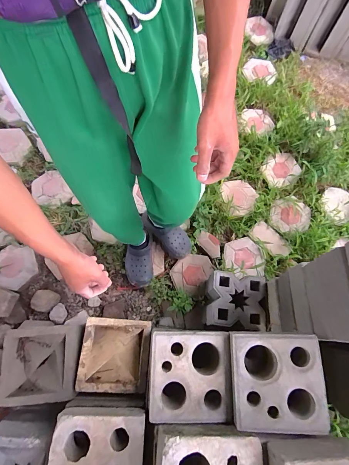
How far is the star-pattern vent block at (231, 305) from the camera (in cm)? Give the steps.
Endpoints: (205, 293), (265, 293)
True span ≈ 22.8 cm
Apparent span = 265 − 205 = 60 px
Focal length ≈ 270 px
Depth = focal length × true span ÷ apparent span = 270 × 22.8 ÷ 60 = 102.6 cm
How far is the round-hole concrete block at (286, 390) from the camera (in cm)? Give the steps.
Endpoints: (280, 334), (280, 433)
True span ≈ 23.9 cm
Apparent span = 433 − 334 = 99 px
Depth = focal length × true span ÷ apparent span = 270 × 23.9 ÷ 99 = 65.2 cm
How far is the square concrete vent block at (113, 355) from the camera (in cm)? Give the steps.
Endpoints: (113, 318), (113, 393)
True span ≈ 22.5 cm
Apparent span = 393 − 318 = 75 px
Depth = focal length × true span ÷ apparent span = 270 × 22.5 ÷ 75 = 81.0 cm
